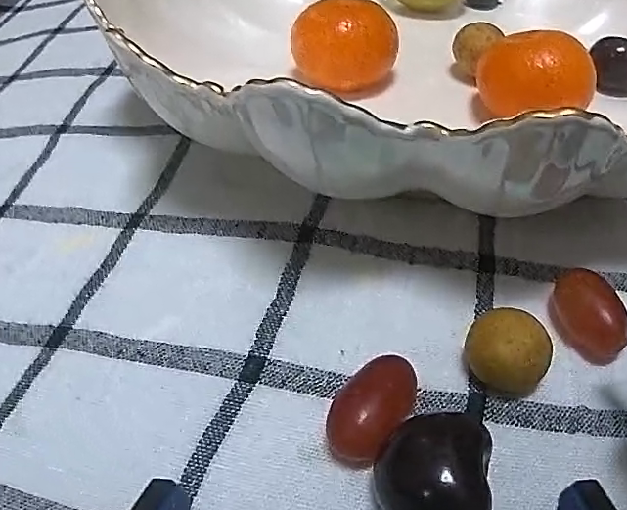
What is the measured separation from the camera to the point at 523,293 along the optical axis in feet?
0.58

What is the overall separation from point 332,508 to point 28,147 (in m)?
0.20

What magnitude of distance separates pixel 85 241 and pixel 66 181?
0.129 ft

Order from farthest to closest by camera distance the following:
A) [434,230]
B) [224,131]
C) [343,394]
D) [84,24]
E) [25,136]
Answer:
[84,24] > [25,136] > [434,230] > [224,131] > [343,394]

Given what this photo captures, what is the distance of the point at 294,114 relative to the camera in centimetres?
13.9

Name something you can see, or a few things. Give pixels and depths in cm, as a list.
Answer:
- tan round fruit (509, 351): 14.3 cm
- dark cherry (434, 477): 11.6 cm

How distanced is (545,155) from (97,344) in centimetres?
13.4

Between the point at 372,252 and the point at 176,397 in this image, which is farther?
the point at 372,252

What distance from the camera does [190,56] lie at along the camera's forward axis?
0.819ft

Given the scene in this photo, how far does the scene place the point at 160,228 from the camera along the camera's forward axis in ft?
0.67

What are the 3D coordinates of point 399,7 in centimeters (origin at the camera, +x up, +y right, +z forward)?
(13.9, 4.5, 31.2)

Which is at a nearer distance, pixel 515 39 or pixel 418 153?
pixel 418 153

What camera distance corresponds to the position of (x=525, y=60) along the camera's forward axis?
0.21 metres

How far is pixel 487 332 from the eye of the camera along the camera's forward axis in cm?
14.8

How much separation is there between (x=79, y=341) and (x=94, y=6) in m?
0.12

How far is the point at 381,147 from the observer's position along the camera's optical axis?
14.4cm

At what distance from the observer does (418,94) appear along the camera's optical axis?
247 millimetres

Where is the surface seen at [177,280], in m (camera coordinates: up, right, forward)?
(-0.007, -0.043, 0.188)
